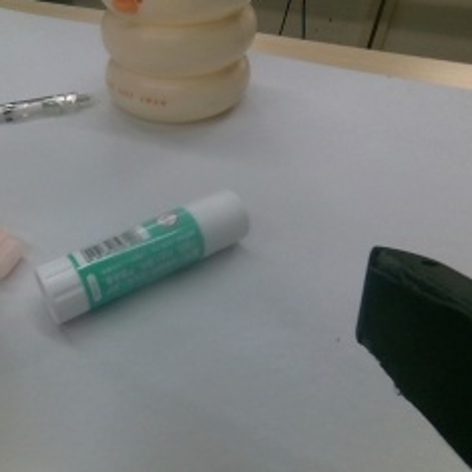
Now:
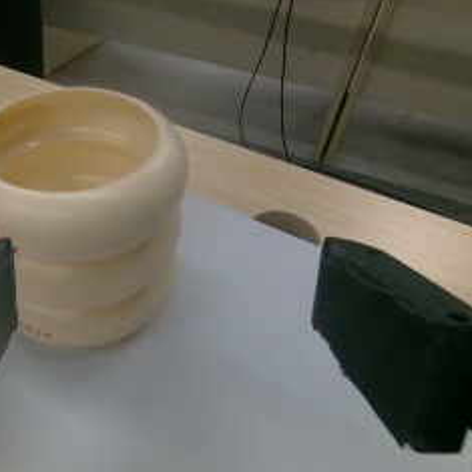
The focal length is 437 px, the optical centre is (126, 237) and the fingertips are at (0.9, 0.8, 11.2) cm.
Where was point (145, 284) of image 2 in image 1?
[235, 59]
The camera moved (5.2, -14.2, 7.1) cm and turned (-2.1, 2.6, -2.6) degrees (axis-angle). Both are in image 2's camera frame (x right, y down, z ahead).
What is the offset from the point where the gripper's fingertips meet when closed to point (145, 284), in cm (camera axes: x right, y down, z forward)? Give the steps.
In image 1: (235, 59)
Lens distortion: small
Without the rotation = (235, 59) rotated by (2.1, -2.6, 2.6) degrees = (224, 47)
Disparity in y = 47 − 284 = -237 px
Pixels from centre = 47 − 237 = -190 px
Depth = (focal length × move down − pixels from centre × move ahead) / disparity = (437 × (-14.2) − (-190) × 7.1) / (-237) = (-6205.4 − (-1349)) / (-237) = -4856.4 / (-237) = 20.5 cm
Right of the camera = (x − centre x) × depth / focal length = (145 − 126) × 20.5 / 437 = 0.9 cm
Down from the camera = (y − centre y) × depth / focal length = (284 − 237) × 20.5 / 437 = 2.2 cm
Offset = (right, down, depth) − fingertips = (0.9, 2.2, 20.5) − (0.9, 0.8, 11.2) = (0.0, 1.4, 9.3) cm
Between the fingers? no
